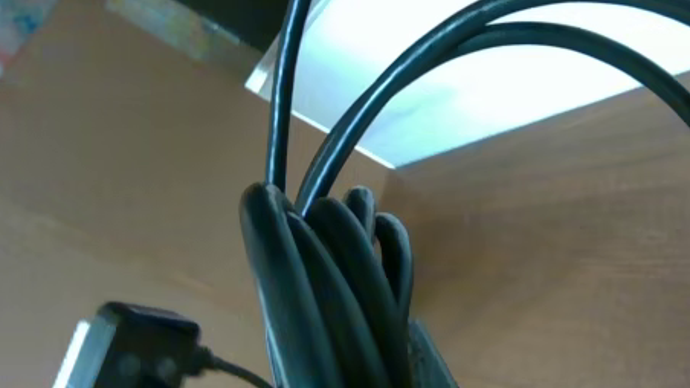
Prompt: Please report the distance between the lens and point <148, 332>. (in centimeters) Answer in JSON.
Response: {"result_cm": 24.1}

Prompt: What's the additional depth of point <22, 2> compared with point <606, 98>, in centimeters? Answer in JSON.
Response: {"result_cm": 93.0}

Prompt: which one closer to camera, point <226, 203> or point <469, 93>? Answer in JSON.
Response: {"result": "point <469, 93>"}

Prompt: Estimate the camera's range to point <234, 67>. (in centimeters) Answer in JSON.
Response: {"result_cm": 110.1}

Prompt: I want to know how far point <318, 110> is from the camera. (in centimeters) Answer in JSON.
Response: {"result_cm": 106.7}

